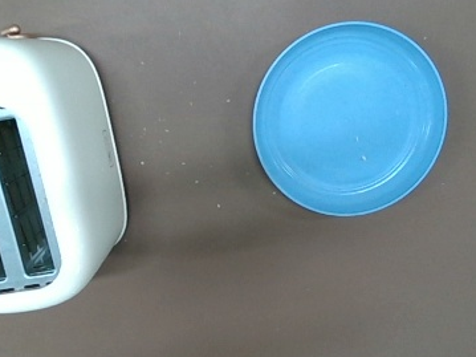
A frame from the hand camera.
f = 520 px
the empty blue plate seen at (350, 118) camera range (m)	0.542
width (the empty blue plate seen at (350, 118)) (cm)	20.0
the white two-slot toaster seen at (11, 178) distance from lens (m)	0.430
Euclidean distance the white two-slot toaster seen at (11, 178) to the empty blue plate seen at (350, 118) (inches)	13.3
